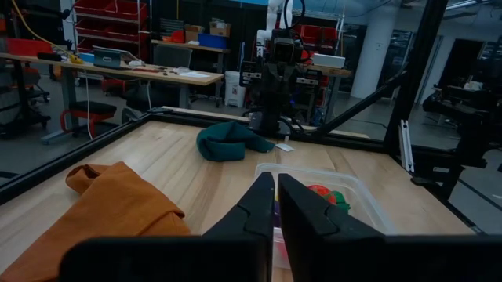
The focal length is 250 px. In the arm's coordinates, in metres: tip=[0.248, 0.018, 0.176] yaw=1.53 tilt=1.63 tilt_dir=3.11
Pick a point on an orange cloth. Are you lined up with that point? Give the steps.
Orange cloth: at (122, 207)
Going straight down, the gripper lands: below the picture
Error right in the picture ≈ -0.162 m
Error up in the picture ≈ 0.195 m
Picture right, in the arm's axes = (cos(yaw), sin(yaw)) = (cos(1.53), sin(1.53)) = (0.041, 0.999)
Picture up, in the arm's axes = (-sin(yaw), cos(yaw)) = (-0.999, 0.041)
Move = error right × picture right + error up × picture up = -0.162 × (0.041, 0.999) + 0.195 × (-0.999, 0.041) = (-0.201, -0.154) m
New position = tip + move = (0.248, 0.018) + (-0.201, -0.154) = (0.047, -0.136) m
Length of the move = √((-0.201)² + (-0.154)²) = 0.253 m
Lined up (within 0.02 m)? 0.253 ≥ 0.02, so no
